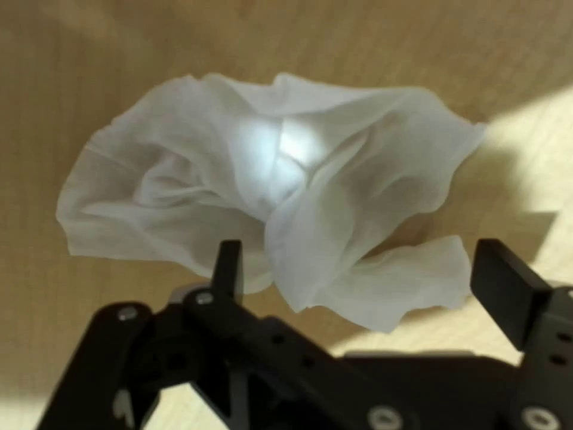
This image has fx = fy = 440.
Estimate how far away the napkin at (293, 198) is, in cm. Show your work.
True size ≈ 13.2 cm
Opposite edges: (69, 174), (429, 213)
Apparent size = √((429 - 69)² + (213 - 174)²) = 362 px
Distance from the camera = focal length × true size / apparent size = 440 × 13.2 / 362 = 16.0 cm
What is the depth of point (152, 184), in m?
0.153
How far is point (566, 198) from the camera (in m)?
0.171
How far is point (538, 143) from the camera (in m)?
0.154
